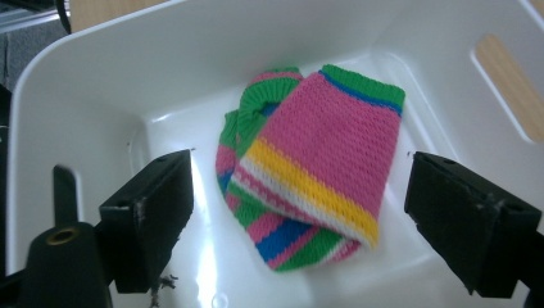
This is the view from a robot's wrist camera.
Can you tell if the surface at [363, 225] is more than 0.4 m away from the camera?
No.
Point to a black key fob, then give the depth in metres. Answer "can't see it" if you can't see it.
can't see it
